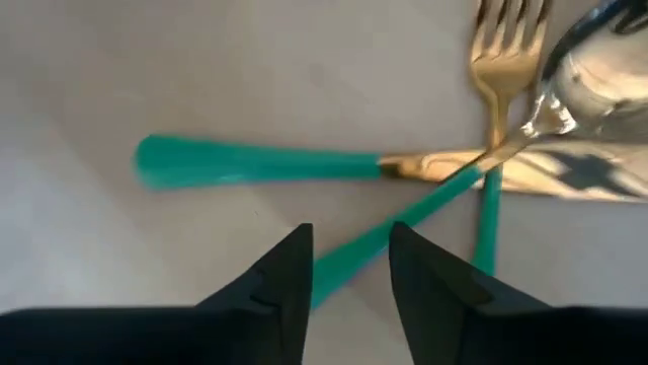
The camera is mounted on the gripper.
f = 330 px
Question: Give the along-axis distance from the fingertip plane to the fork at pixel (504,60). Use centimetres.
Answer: about 3.4 centimetres

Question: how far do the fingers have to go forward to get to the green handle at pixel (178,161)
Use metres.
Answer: about 0.043 metres

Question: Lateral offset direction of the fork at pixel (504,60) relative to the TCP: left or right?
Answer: right

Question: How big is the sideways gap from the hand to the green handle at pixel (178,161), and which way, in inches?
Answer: 2.9 inches to the left

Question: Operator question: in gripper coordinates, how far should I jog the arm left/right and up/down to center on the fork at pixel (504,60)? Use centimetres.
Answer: 5.7 centimetres to the right; 5.5 centimetres up

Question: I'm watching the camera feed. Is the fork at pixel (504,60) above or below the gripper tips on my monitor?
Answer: above

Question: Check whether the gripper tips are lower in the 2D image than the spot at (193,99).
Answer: yes

